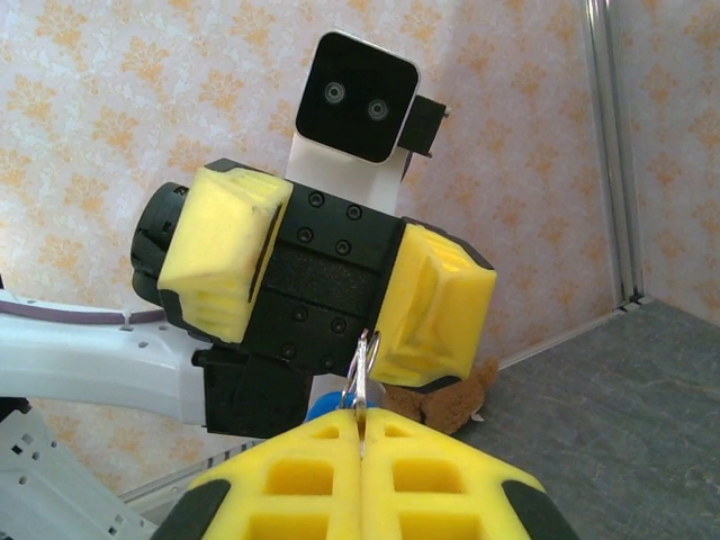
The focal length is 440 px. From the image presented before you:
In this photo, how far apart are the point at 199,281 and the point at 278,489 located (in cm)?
5.7

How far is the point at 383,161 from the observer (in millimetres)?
182

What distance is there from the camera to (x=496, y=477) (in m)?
0.065

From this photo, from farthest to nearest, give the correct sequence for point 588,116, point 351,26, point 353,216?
1. point 588,116
2. point 351,26
3. point 353,216

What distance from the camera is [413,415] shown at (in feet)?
2.023

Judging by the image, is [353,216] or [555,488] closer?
[353,216]

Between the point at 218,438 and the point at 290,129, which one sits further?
the point at 218,438

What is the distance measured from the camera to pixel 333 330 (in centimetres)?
17.4

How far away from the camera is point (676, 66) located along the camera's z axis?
57.7 cm

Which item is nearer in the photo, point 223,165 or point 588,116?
point 223,165

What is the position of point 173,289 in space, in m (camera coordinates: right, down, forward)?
(-0.051, 0.006, 0.118)

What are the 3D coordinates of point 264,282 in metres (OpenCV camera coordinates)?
(-0.039, 0.007, 0.173)

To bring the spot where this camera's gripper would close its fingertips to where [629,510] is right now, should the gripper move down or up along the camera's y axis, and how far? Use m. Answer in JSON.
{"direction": "down", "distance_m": 0.219}

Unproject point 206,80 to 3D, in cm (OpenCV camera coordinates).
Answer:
(-20.5, -24.2, 56.8)

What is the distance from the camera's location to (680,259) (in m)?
0.685

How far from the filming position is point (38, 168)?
559 mm

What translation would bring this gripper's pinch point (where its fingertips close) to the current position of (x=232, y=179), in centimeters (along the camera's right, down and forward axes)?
(-3.6, -5.8, 2.4)

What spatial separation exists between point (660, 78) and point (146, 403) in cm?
72.9

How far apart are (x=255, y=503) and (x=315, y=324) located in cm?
11.4

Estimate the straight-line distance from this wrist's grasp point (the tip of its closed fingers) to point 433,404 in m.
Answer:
0.543

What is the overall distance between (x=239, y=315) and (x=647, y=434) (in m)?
0.578

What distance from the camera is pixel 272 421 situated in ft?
0.875

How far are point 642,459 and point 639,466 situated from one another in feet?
0.034

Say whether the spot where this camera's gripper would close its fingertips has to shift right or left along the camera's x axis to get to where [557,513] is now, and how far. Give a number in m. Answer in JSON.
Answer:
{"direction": "right", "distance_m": 0.025}

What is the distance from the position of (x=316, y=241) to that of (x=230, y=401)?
5.62 inches

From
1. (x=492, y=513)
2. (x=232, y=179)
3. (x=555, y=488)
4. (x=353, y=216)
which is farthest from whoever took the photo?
(x=555, y=488)

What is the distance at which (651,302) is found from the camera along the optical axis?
2.430 feet
